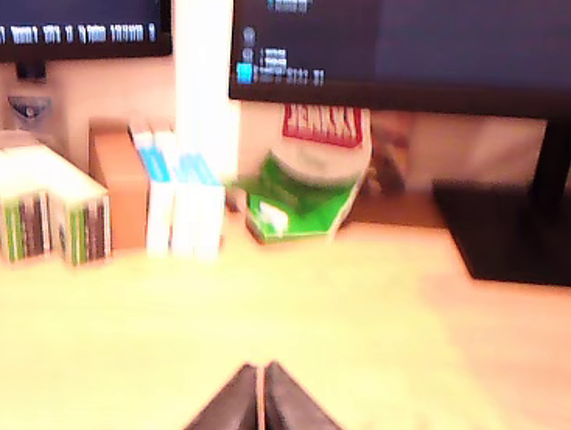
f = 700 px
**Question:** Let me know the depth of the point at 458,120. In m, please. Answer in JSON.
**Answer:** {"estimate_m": 0.648}

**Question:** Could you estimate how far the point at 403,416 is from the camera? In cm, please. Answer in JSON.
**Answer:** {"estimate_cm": 36.8}

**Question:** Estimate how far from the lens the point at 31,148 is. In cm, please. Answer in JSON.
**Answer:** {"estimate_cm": 53.7}

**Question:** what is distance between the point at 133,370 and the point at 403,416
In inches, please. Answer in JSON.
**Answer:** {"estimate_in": 5.8}

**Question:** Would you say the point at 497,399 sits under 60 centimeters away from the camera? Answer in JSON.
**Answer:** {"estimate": true}

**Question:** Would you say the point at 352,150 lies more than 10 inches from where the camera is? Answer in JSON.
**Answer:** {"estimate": true}

